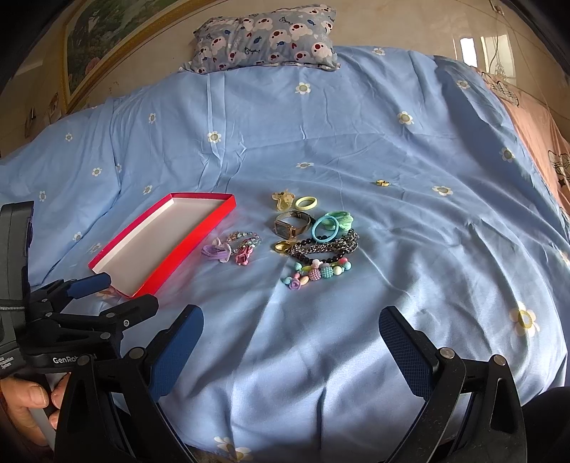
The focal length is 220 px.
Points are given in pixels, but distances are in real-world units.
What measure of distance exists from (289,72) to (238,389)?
0.790 m

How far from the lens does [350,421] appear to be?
4.80 inches

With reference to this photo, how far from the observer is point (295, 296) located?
0.726 feet

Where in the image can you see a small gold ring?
[382,182]

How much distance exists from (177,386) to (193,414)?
33mm

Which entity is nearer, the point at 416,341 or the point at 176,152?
the point at 416,341

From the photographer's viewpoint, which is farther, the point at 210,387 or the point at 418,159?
the point at 418,159

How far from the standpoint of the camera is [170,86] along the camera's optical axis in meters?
0.578

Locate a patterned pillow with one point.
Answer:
(267,36)

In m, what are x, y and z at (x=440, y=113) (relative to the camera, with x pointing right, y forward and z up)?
(0.458, 0.460, 0.399)

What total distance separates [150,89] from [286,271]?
961mm

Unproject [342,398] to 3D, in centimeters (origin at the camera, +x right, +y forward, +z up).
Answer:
(4.1, 13.6, -11.9)

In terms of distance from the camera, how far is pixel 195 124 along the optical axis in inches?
23.94

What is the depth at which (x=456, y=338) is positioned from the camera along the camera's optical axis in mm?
143

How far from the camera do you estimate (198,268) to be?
290mm

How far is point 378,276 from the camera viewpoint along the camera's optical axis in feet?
0.728

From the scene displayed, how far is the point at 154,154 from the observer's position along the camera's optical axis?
67.8 centimetres

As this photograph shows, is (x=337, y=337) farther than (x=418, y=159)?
No

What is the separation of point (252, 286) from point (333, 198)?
0.714 feet
